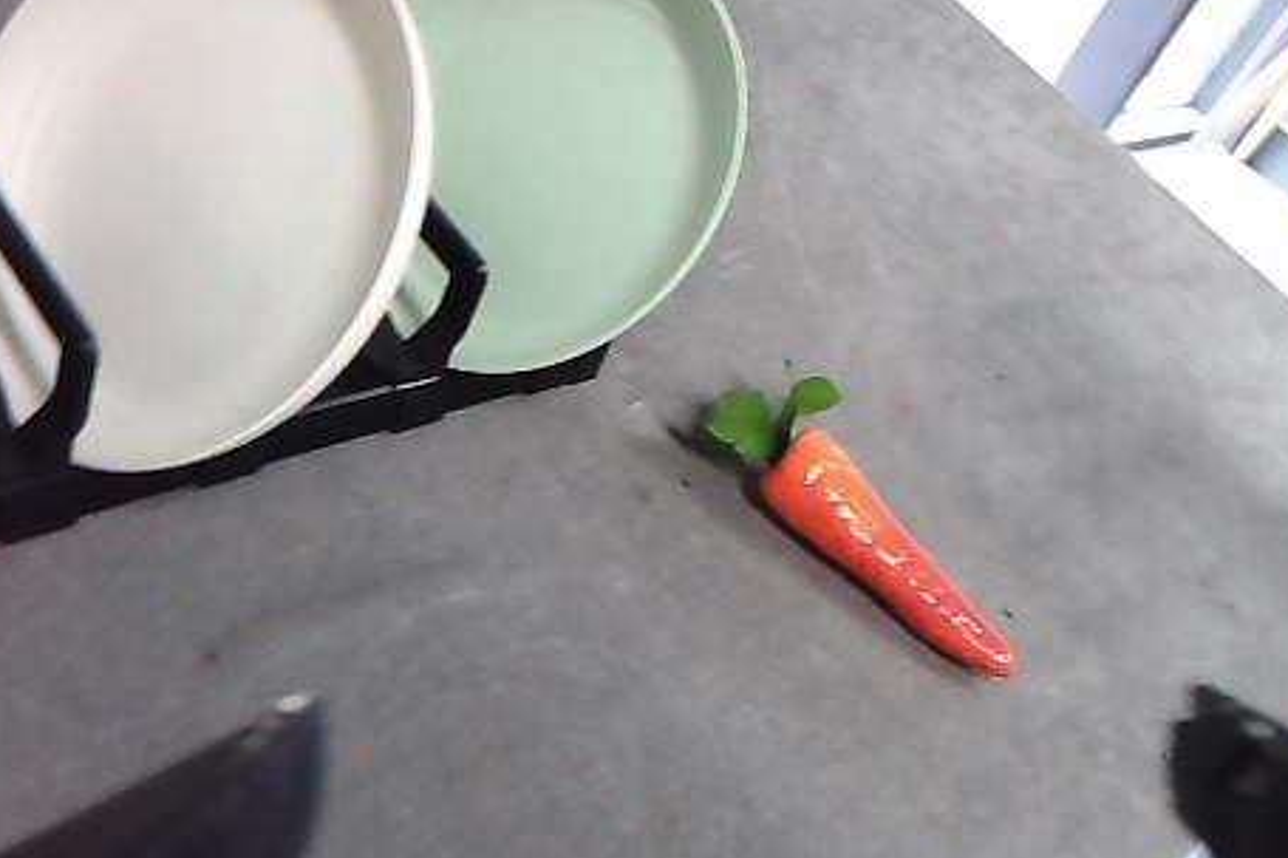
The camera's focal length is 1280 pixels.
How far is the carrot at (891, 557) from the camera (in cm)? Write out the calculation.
Real span ≈ 16.6 cm
Endpoints: (759, 395), (982, 670)
Span in pixels = √((982 - 759)² + (670 - 395)²) = 354 px
Distance from the camera = focal length · real span / span in pixels = 1280 · 16.6 / 354 = 60.0 cm
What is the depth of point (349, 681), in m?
0.434
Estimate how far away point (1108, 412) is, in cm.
75.8
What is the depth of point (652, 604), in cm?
51.1
